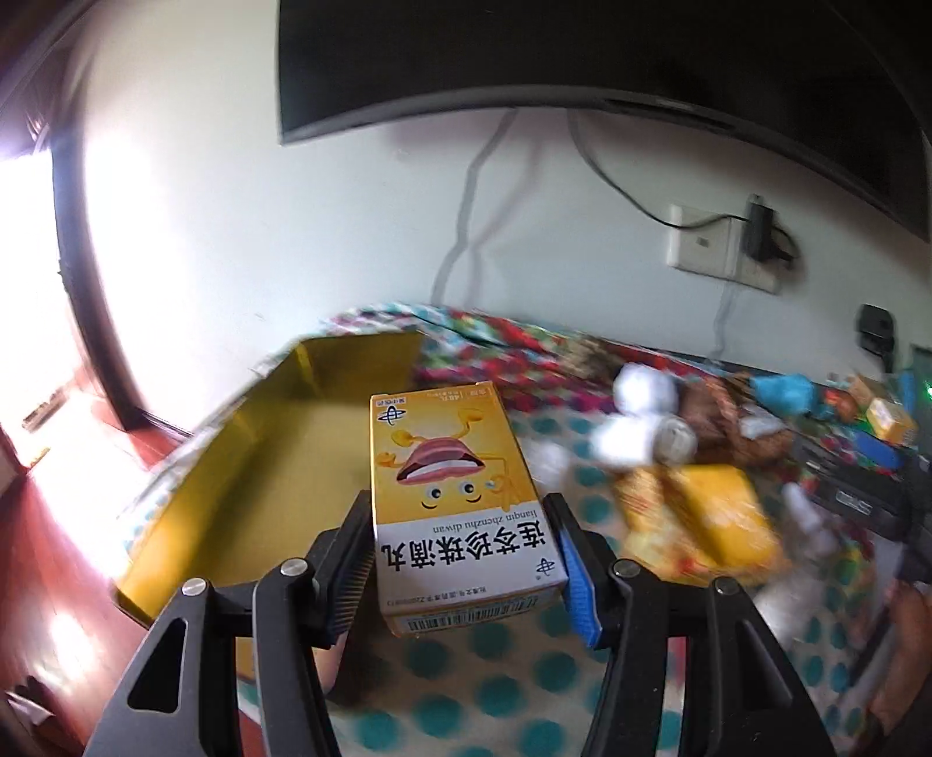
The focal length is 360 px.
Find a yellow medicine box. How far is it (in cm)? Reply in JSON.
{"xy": [454, 495], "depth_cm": 10.4}
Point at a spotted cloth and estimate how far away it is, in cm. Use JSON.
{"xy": [495, 646], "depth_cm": 16.0}
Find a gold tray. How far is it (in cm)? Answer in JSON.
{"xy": [256, 466], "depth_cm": 27.7}
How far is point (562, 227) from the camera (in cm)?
41.1
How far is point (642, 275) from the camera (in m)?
0.409
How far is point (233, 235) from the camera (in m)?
0.570
